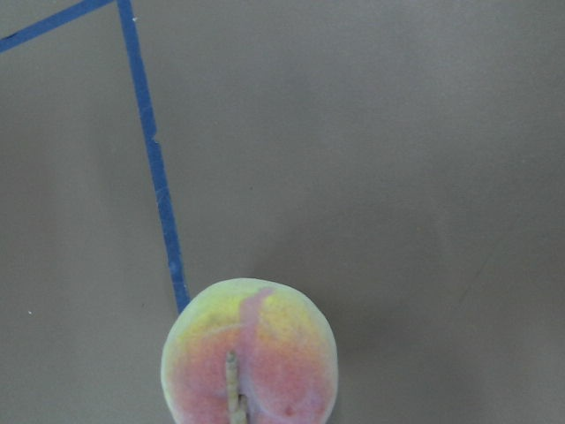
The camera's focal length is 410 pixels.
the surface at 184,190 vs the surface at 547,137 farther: the surface at 184,190
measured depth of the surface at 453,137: 219mm
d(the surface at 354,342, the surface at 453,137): 125mm
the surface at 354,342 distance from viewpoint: 229mm
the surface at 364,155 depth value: 230mm
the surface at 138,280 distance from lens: 266mm
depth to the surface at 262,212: 245mm
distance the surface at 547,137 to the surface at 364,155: 92mm
